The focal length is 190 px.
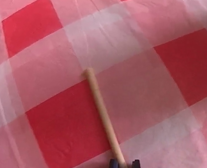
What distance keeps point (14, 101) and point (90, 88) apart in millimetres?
62

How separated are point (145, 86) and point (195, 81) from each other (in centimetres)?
3.9

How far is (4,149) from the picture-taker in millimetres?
125

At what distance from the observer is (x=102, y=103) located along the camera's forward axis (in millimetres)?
126

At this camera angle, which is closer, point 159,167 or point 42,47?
point 159,167

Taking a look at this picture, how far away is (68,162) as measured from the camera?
0.118 metres

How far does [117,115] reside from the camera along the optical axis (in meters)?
0.124

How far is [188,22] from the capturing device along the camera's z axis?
0.468 ft

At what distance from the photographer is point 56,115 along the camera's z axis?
129mm

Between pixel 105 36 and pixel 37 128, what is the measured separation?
85 mm

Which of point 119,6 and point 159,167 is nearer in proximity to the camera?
point 159,167

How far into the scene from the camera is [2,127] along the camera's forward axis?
0.429 ft

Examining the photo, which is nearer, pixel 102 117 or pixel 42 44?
pixel 102 117

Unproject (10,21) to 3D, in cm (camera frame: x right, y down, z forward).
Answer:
(-9.3, -6.6, 16.3)

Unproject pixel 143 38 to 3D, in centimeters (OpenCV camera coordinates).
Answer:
(3.0, -3.6, 14.1)

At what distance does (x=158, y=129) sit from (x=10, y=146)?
111 millimetres

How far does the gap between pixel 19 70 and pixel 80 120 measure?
69 millimetres

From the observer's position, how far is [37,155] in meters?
0.121

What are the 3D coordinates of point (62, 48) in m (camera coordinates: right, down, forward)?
(-0.033, -0.028, 0.145)

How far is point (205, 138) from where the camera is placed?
0.113 meters

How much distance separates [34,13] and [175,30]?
0.417 feet
